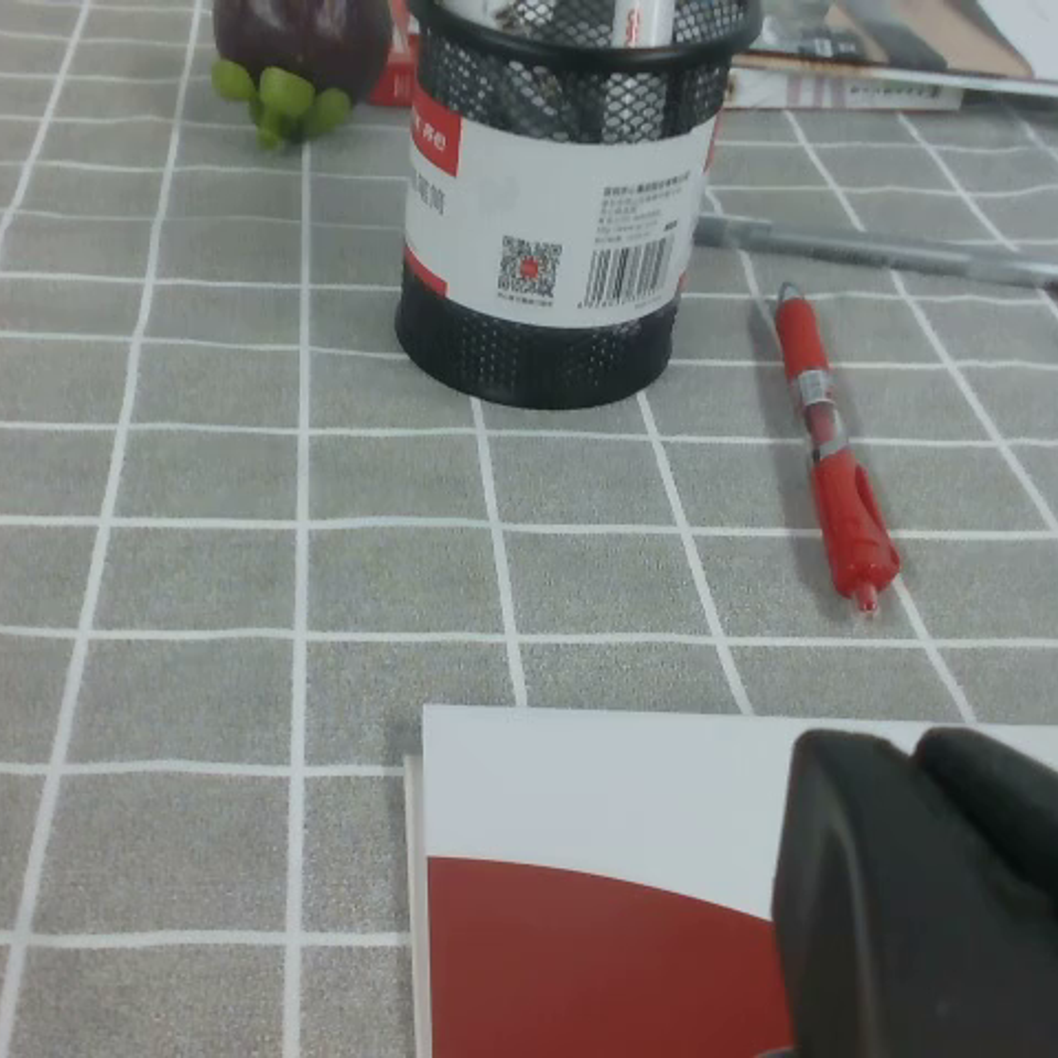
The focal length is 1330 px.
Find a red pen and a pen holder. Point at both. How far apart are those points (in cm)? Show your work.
Red pen: at (865, 560), depth ≈ 31.3 cm
Pen holder: at (560, 142), depth ≈ 32.0 cm
Gap in the image plane ≈ 12.2 cm
Depth gap = 32.0 − 31.3 = 0.7 cm
Straight-line distance = √(gap in the image plane² + depth gap²) = √(12.2² + 0.7²) = 12.2 cm
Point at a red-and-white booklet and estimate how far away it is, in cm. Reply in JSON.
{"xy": [596, 849], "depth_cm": 25.5}
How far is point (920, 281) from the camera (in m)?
0.433
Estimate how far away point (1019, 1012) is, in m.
0.068
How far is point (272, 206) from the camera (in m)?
0.451
